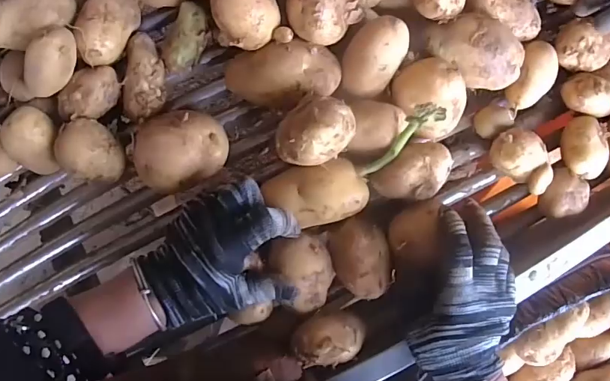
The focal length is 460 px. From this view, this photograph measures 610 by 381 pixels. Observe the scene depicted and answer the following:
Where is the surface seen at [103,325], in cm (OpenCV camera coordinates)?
(-15.0, 9.5, 30.3)

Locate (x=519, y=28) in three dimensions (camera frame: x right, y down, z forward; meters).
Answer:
(0.202, -0.159, 0.388)

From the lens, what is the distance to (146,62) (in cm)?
37.5

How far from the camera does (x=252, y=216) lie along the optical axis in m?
0.332

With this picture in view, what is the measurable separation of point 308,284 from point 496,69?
24.7 cm

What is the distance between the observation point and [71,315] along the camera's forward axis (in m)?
0.297

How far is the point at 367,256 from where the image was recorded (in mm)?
369

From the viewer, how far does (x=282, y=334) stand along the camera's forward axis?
39.0cm

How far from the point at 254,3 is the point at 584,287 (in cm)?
47.3

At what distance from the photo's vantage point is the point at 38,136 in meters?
0.349

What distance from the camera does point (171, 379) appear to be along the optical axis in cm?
38.8

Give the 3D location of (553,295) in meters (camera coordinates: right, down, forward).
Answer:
(0.291, 0.125, 0.476)

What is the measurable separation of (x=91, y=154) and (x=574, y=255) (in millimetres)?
451

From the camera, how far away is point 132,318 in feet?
1.043

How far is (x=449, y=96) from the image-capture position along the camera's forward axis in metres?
0.361
